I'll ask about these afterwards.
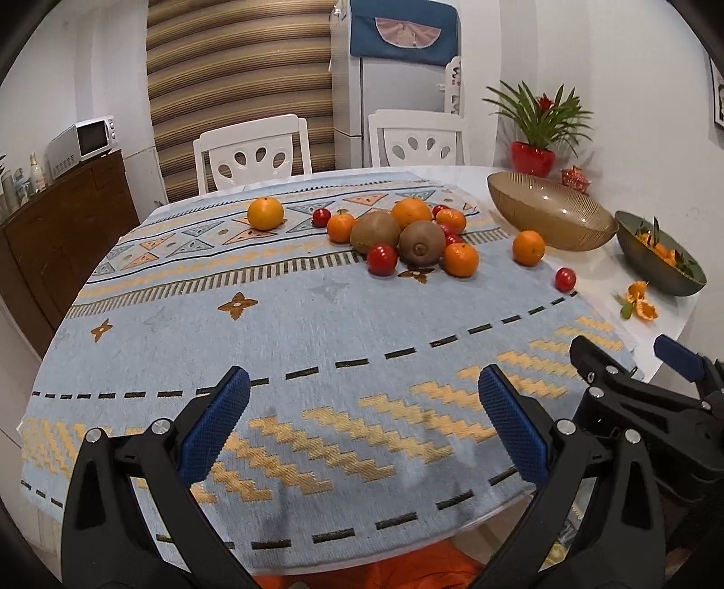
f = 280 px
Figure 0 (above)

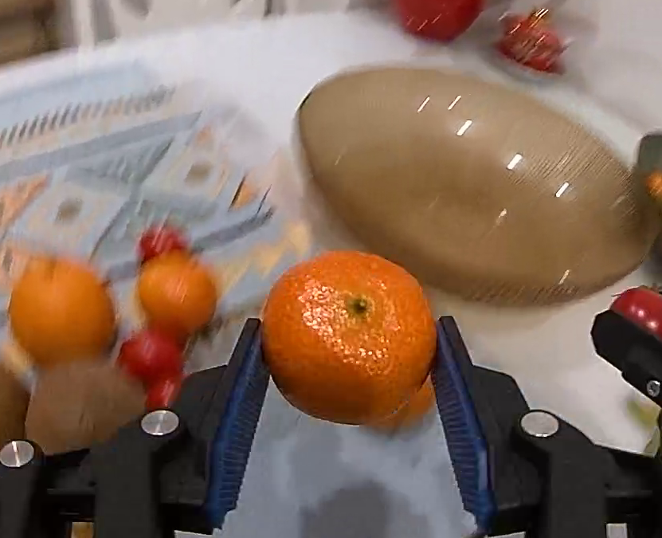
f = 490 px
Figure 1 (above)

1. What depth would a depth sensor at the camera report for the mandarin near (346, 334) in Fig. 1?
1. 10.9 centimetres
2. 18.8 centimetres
1.
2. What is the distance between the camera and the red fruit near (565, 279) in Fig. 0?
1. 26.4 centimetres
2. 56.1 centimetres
1.
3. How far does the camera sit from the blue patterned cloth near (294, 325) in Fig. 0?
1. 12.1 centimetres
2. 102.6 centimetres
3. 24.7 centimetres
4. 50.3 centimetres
3.
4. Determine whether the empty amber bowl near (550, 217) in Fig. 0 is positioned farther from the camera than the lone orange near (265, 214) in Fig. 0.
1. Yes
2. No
2.
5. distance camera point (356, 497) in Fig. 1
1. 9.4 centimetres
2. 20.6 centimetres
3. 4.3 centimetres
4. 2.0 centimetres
2.
